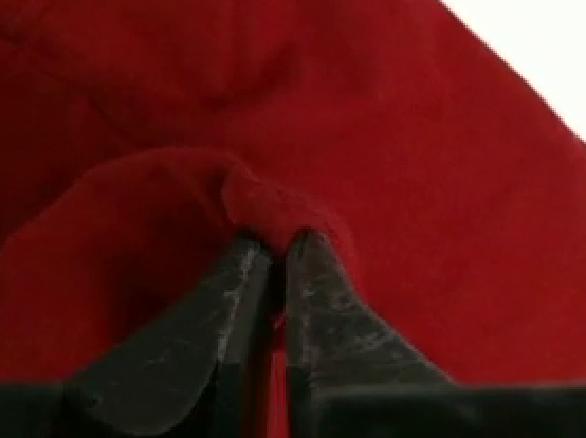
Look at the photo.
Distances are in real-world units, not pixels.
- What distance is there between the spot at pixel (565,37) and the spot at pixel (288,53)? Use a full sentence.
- The spot at pixel (565,37) and the spot at pixel (288,53) are 11.5 cm apart.
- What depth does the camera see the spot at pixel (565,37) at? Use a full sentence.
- From where the picture was taken, the spot at pixel (565,37) is about 28.7 cm away.
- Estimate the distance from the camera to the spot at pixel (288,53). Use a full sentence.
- The z-distance from the camera to the spot at pixel (288,53) is 23.1 cm.
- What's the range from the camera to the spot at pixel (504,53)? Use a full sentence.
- From where the picture was taken, the spot at pixel (504,53) is about 27.7 cm away.
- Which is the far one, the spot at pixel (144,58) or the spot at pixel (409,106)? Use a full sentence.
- In this photo, of the spot at pixel (144,58) and the spot at pixel (409,106), the more distant one is the spot at pixel (409,106).
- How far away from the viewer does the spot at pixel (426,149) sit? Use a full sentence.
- By my estimate, the spot at pixel (426,149) is 26.2 cm from the camera.
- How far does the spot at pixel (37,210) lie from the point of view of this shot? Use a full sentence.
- Seen from the camera, the spot at pixel (37,210) lies at a depth of 20.8 cm.
